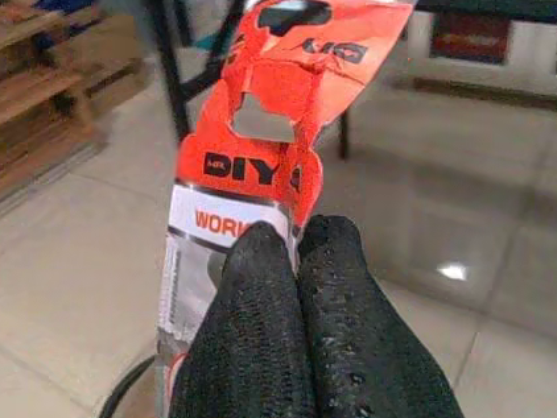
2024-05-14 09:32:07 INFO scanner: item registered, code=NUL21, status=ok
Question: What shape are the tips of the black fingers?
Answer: The tips are rounded.

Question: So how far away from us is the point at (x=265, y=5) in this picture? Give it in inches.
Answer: 4.5

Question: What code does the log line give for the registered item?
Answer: The code in the log line is NUL21.

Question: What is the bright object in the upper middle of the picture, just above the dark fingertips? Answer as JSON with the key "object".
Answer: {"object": "red and white product packaging"}

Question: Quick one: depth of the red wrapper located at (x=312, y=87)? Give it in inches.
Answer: 3.8

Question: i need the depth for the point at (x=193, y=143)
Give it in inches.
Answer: 4.7

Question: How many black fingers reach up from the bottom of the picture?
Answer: There are two black fingers.

